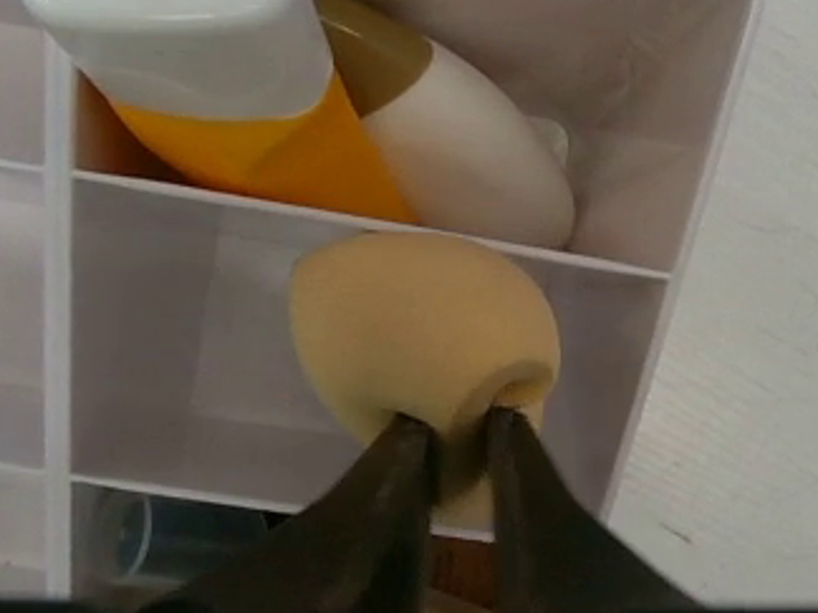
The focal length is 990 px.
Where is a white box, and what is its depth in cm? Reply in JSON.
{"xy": [693, 157], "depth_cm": 15.5}
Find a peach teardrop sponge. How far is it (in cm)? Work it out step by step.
Position in the image: (427, 334)
Endpoints: (354, 432), (518, 268)
Size in the image = √((518 − 354)² + (432 − 268)²) = 232 px
Real size ≈ 3.5 cm
Distance = focal length × real size / size in the image = 990 × 3.5 / 232 = 14.9 cm
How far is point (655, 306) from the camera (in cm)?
16.0
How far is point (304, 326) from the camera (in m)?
0.15
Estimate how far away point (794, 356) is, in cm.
27.5
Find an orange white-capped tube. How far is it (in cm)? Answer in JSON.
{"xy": [188, 31], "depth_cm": 11.8}
